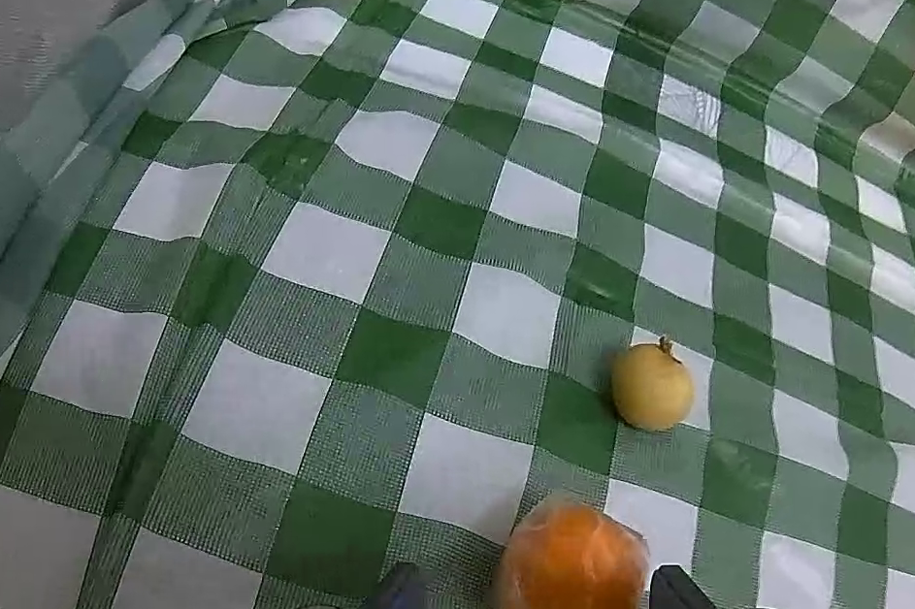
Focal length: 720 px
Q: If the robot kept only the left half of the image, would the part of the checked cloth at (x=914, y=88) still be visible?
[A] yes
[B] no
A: B
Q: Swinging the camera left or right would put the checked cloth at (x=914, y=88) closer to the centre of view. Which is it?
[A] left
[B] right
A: B
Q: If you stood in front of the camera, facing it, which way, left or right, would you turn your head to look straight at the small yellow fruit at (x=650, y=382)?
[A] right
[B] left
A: B
